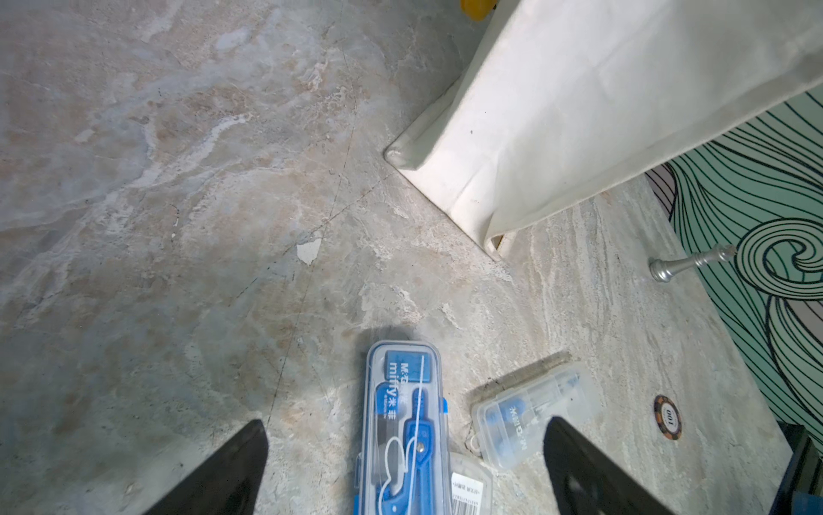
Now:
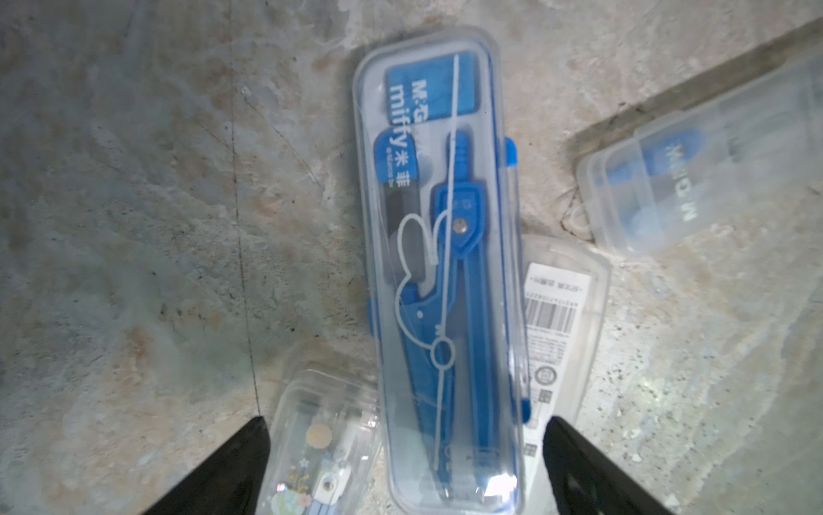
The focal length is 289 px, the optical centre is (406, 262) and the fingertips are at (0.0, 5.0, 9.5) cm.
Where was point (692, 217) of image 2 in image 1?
[525, 448]
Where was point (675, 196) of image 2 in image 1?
[516, 435]
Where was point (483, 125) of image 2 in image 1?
[433, 389]
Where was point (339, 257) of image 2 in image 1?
[332, 459]
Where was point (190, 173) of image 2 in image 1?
[245, 386]
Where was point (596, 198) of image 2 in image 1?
[482, 431]
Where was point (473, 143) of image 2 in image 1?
[428, 398]
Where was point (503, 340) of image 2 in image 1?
out of view
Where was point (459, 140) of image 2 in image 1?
[422, 396]
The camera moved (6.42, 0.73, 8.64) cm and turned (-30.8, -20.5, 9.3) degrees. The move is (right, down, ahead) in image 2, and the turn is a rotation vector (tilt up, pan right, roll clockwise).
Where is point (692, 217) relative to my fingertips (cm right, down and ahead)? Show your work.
Same point in image 1: (525, 448)
Lens distortion: small, but non-square pixels can throw off triangulation
Depth: about 11.0 cm
Right of the camera = (x - centre x) * depth / focal length = (692 - 406) * 11.0 / 289 = 10.9 cm
Down from the camera = (y - centre y) * depth / focal length = (217 - 262) * 11.0 / 289 = -1.7 cm
From the fingertips = (right, down, depth) - fingertips = (10.9, -1.7, 11.0) - (0.0, 5.0, 9.5) = (10.9, -6.7, 1.5) cm
Between the fingers? no
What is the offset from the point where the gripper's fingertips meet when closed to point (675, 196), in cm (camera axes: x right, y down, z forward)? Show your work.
Same point in image 1: (516, 435)
Lens distortion: small, but non-square pixels can throw off triangulation
Depth: about 10.7 cm
Right of the camera = (x - centre x) * depth / focal length = (675 - 406) * 10.7 / 289 = 10.0 cm
Down from the camera = (y - centre y) * depth / focal length = (196 - 262) * 10.7 / 289 = -2.4 cm
From the fingertips = (right, down, depth) - fingertips = (10.0, -2.4, 10.7) - (0.0, 5.0, 9.5) = (10.0, -7.4, 1.2) cm
Between the fingers? no
